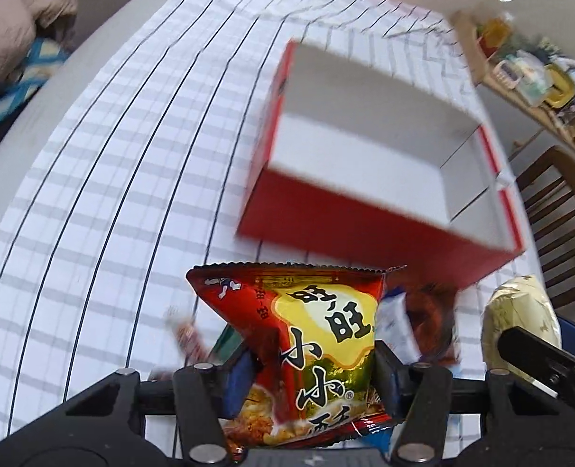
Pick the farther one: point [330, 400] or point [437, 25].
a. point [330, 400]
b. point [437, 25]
b. point [437, 25]
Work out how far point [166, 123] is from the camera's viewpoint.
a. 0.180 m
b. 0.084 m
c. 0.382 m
c. 0.382 m
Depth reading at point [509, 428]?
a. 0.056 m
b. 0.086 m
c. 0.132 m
a. 0.056 m
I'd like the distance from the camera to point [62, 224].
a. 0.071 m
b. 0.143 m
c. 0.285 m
c. 0.285 m
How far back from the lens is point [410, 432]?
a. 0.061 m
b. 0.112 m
a. 0.061 m
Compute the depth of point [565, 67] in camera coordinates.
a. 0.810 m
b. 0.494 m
a. 0.810 m
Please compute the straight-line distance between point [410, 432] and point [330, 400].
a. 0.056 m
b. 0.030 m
a. 0.056 m
